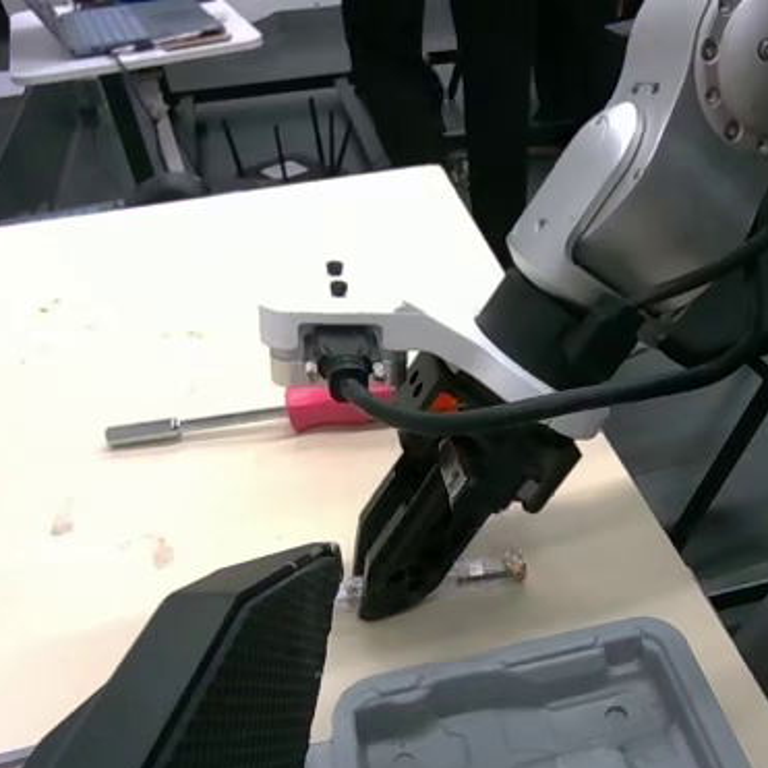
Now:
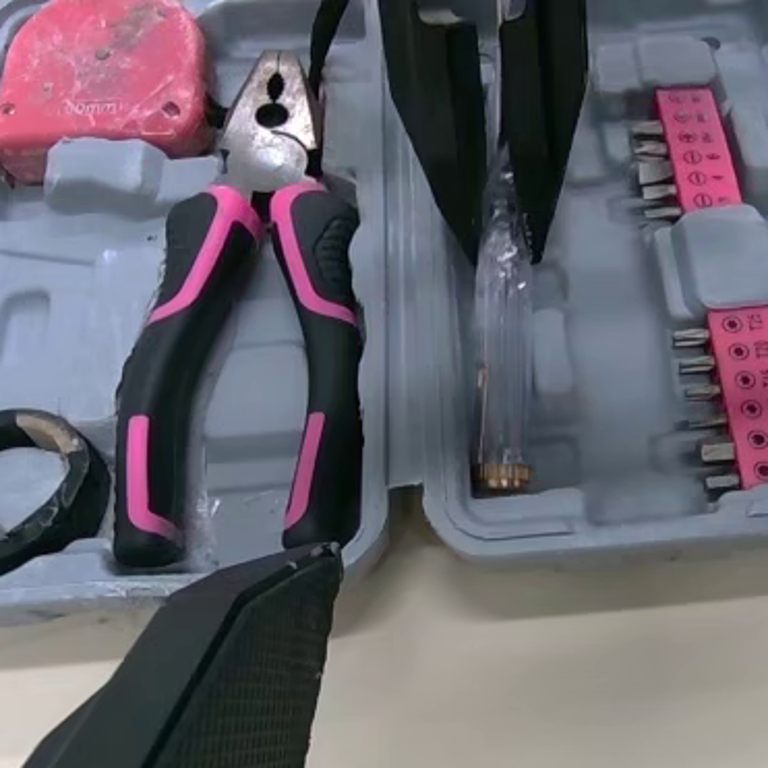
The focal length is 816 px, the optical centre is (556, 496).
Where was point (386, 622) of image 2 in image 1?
out of view
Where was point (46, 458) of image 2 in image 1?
out of view
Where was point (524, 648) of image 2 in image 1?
out of view
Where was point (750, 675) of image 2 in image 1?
out of view
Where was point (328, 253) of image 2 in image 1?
out of view
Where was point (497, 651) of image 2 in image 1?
out of view
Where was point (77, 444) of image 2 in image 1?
out of view
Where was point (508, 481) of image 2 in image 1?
out of view
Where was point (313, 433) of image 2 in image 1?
out of view
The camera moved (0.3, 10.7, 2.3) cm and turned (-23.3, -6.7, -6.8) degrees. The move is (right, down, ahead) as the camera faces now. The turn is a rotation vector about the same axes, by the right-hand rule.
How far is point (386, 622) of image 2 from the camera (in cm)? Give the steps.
Match in image 1: out of view, so can't triangulate
Estimated depth ~ 17.8 cm
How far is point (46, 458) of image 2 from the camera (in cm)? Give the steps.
Match in image 1: out of view, so can't triangulate
Estimated depth ~ 18.8 cm
